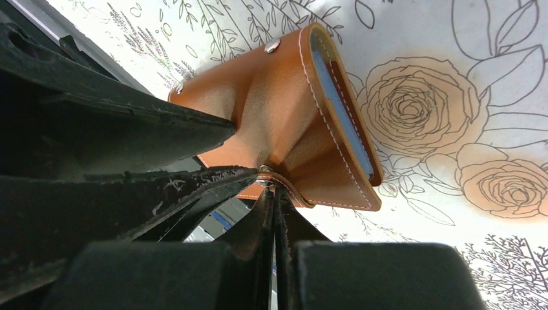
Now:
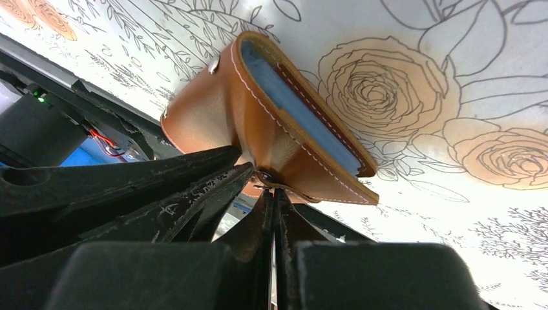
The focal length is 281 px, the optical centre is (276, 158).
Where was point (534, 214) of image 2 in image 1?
[506, 242]
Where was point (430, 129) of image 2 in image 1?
[447, 150]
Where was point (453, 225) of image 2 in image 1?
hidden
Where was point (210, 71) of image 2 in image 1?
[267, 50]
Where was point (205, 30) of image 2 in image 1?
[269, 14]
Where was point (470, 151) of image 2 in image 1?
[474, 175]
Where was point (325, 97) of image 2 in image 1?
[361, 103]
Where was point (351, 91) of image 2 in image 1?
[389, 102]
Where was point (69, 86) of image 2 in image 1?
[57, 39]
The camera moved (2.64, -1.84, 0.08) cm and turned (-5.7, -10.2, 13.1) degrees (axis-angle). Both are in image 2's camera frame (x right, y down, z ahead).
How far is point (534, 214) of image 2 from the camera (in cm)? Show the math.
Match in image 1: (506, 242)
Lens distortion: small
Corrected for the turn = (506, 242) rotated by (5.7, 10.2, -13.1) degrees = (613, 156)
Shift in x = 613 - 534 = 79 px
Pixels from centre = 613 - 276 = 337 px
Depth = (focal length * move right - pixels from centre * move ahead) / shift = (281 * 2.64 - 337 * 0.08) / 79 = (741.84 - 26.96) / 79 = 714.88 / 79 = 9.0 cm
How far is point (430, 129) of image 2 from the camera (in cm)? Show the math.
Match in image 1: (447, 150)
Lens distortion: small
Corrected for the turn = (447, 150) rotated by (5.7, 10.2, -13.1) degrees = (517, 68)
Shift in x = 517 - 430 = 87 px
Pixels from centre = 517 - 276 = 241 px
Depth = (focal length * move right - pixels from centre * move ahead) / shift = (281 * 2.64 - 241 * 0.08) / 87 = (741.84 - 19.28) / 87 = 722.56 / 87 = 8.3 cm
